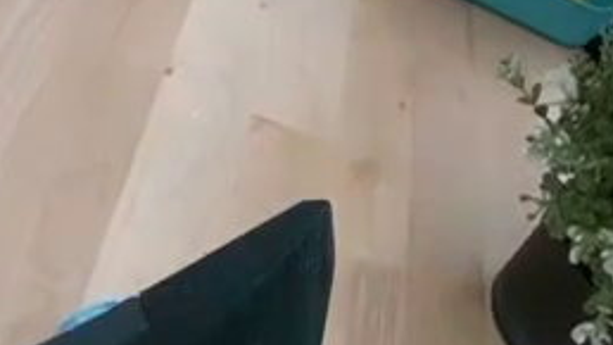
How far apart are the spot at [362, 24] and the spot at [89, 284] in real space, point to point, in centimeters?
approx. 24.1 centimeters
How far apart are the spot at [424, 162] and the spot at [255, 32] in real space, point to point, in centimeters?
approx. 12.1 centimeters
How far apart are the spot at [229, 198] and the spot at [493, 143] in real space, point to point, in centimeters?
approx. 18.6 centimeters
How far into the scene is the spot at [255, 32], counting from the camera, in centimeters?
approx. 44.4 centimeters
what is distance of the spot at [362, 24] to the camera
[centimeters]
approx. 48.8 centimeters
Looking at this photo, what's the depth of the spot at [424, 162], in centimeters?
approx. 44.2 centimeters
